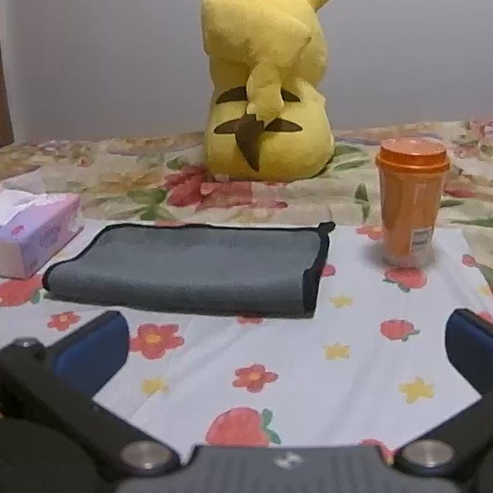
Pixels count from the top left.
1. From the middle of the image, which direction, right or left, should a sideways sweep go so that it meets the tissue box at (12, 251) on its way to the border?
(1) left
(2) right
(1) left
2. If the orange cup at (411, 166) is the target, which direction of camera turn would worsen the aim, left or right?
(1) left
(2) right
(1) left
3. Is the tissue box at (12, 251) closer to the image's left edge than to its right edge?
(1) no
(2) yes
(2) yes
